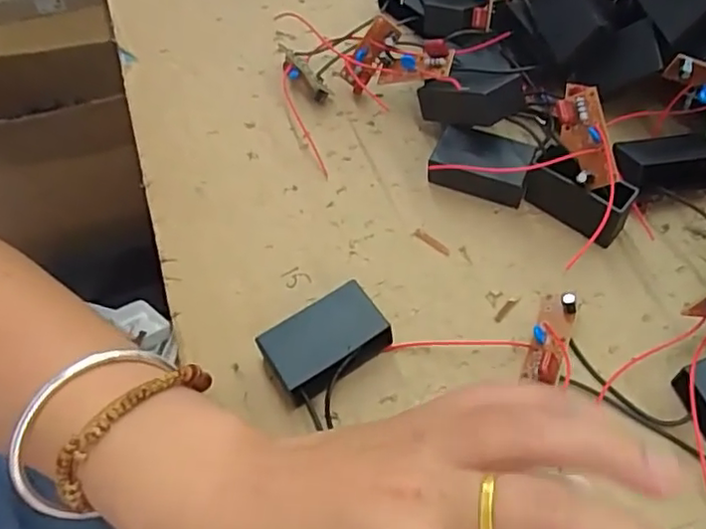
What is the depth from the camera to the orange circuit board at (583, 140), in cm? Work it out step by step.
Edges: (572, 83), (595, 189)
Actual span across the view ≈ 4.9 cm
Span in the image = √((595 - 572)² + (189 - 83)²) = 108 px
Focal length ≈ 620 px
Distance = focal length · actual span / span in the image = 620 · 4.9 / 108 = 28.1 cm
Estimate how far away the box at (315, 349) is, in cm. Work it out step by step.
Edges: (272, 373), (379, 310)
Actual span across the view ≈ 5.1 cm
Span in the image = √((379 - 272)² + (373 - 310)²) = 124 px
Distance = focal length · actual span / span in the image = 620 · 5.1 / 124 = 25.5 cm
